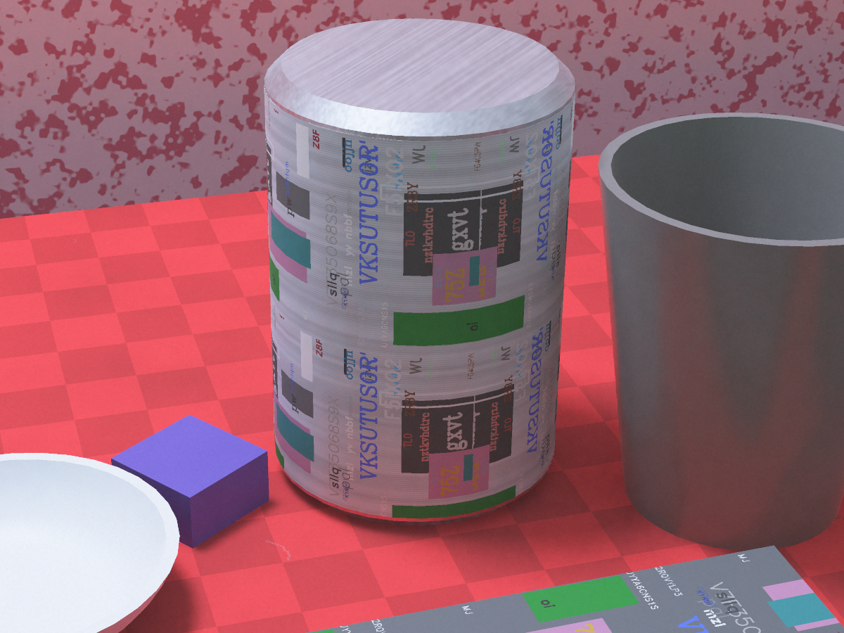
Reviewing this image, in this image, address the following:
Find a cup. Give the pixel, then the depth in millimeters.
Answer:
(729, 323), 390 millimeters

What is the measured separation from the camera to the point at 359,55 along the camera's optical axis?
1.366 feet

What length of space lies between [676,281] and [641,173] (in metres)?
0.05

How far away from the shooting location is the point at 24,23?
64.9 centimetres

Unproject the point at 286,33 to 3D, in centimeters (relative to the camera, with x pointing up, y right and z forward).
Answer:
(11.1, -5.3, 68.1)

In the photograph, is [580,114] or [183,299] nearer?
[183,299]

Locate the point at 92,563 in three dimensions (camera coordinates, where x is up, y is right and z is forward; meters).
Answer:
(-0.059, -0.078, 0.411)

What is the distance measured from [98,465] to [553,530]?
113 millimetres

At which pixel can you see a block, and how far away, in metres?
[200, 475], 0.426 metres

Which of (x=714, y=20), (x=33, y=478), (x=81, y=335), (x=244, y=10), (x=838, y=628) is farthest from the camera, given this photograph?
(x=714, y=20)

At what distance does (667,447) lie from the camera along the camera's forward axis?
16.50 inches

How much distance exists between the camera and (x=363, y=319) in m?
0.41

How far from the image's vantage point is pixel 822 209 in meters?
0.44

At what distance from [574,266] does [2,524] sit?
0.722ft

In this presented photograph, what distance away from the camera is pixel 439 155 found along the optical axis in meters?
0.38

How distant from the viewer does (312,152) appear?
0.39 metres

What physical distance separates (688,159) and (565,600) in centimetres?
13.4

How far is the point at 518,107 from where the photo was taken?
0.39 metres

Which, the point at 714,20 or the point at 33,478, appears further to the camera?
the point at 714,20
